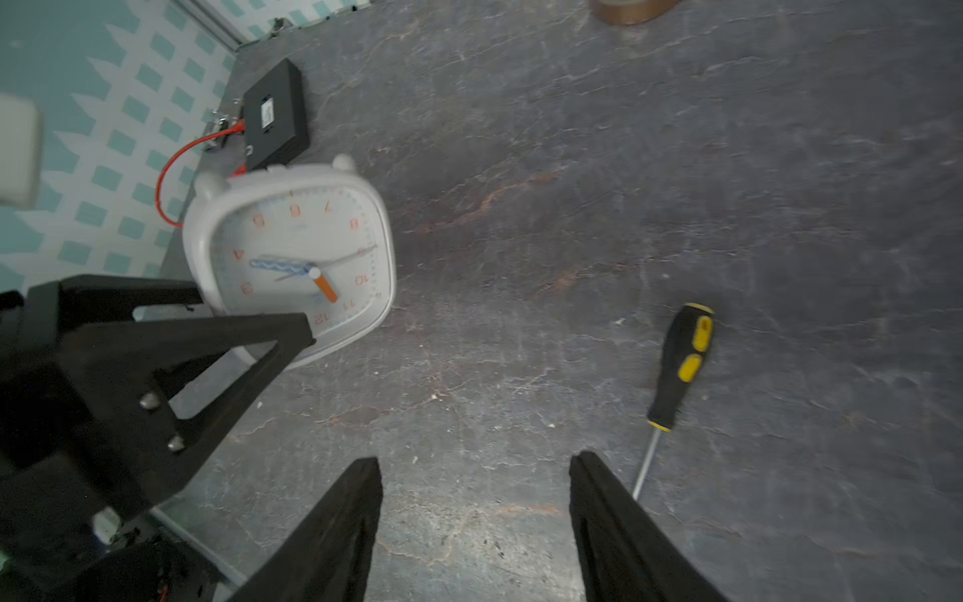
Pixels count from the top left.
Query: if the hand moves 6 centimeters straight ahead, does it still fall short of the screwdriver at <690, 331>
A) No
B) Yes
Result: B) Yes
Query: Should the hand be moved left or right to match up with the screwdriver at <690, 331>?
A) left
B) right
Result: B) right
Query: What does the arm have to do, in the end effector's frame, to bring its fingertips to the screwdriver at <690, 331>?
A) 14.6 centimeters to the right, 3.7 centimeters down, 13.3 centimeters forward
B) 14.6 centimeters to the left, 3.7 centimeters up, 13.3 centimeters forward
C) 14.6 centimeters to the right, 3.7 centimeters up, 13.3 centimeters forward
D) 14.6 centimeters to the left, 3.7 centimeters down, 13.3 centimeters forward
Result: A) 14.6 centimeters to the right, 3.7 centimeters down, 13.3 centimeters forward
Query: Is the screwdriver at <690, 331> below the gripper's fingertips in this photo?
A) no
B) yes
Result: A) no
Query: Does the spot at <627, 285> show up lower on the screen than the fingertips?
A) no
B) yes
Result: A) no
